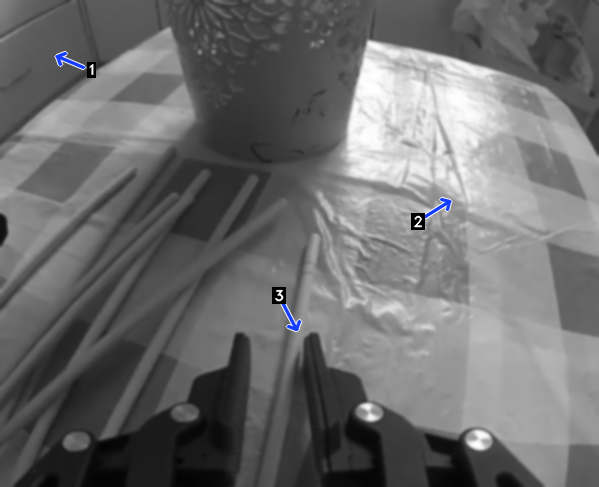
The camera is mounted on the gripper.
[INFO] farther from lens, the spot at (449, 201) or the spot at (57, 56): spot at (57, 56)
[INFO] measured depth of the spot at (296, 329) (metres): 0.135
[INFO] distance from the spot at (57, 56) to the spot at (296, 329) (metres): 1.470
